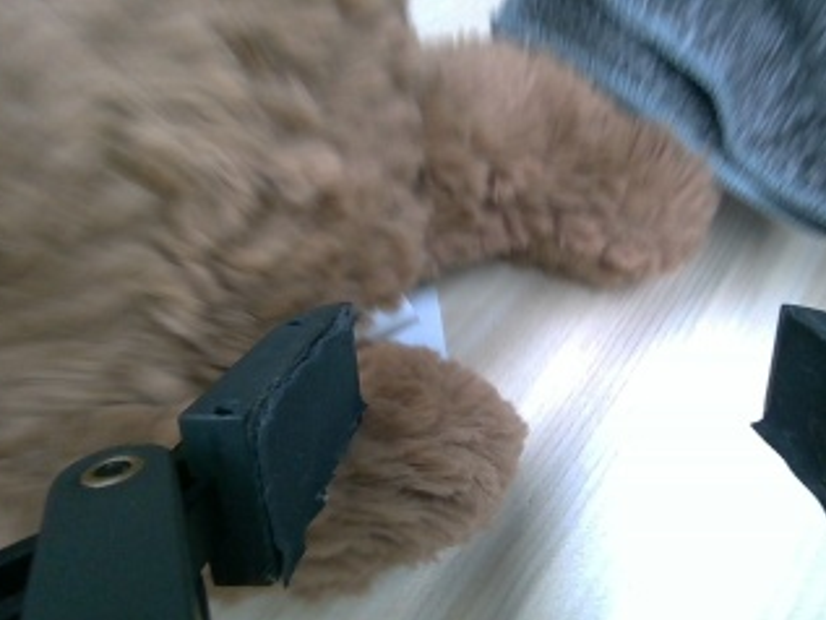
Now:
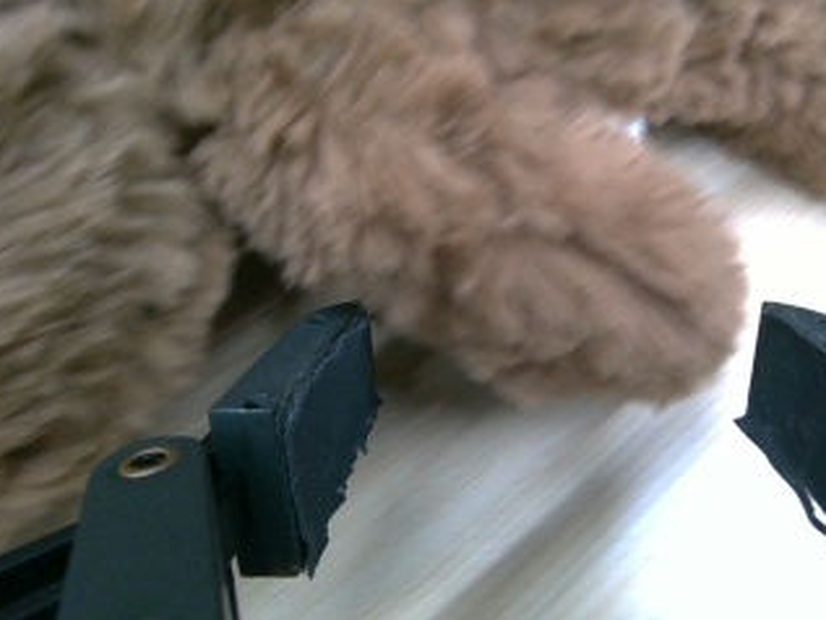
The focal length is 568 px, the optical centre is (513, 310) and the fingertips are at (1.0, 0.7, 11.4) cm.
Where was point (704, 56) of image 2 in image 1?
[452, 218]
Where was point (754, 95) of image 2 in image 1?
[511, 231]
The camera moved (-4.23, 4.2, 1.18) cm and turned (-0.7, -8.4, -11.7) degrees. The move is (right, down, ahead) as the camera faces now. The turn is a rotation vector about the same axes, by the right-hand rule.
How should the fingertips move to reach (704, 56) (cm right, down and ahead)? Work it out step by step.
In image 1: (452, 218)
Lens distortion: small
Without the rotation = (452, 218) rotated by (0.7, 8.4, 11.7) degrees = (556, 209)
Disparity in y = 209 − 56 = 153 px
Pixels from centre = 209 − 310 = -101 px
Depth = (focal length × move down − pixels from centre × move ahead) / disparity = (568 × 4.2 − (-101) × 1.18) / 153 = (2385.6 − (-119.18)) / 153 = 2504.78 / 153 = 16.4 cm
Right of the camera = (x − centre x) × depth / focal length = (704 − 513) × 16.4 / 568 = 5.5 cm
Down from the camera = (y − centre y) × depth / focal length = (56 − 310) × 16.4 / 568 = -7.3 cm
From the fingertips = (right, down, depth) − fingertips = (5.5, -7.3, 16.4) − (1.0, 0.7, 11.4) = (4.5, -8.0, 5.0) cm
Would closing now pinch that exact spot? no
